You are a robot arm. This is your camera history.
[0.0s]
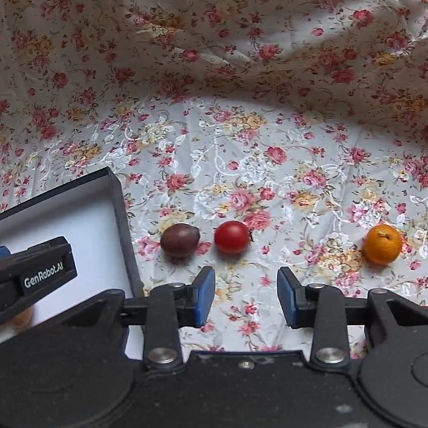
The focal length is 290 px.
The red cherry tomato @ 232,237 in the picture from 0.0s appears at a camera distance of 28 centimeters.
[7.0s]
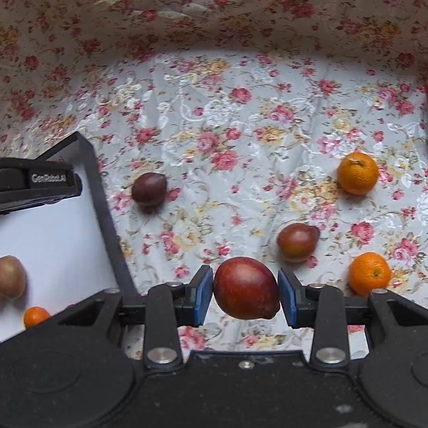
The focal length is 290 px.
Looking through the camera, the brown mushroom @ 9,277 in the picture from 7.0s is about 24 centimeters away.
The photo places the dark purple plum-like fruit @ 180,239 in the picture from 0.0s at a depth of 28 centimeters.
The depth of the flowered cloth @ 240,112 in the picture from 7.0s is 32 centimeters.
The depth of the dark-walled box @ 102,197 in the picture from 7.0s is 28 centimeters.
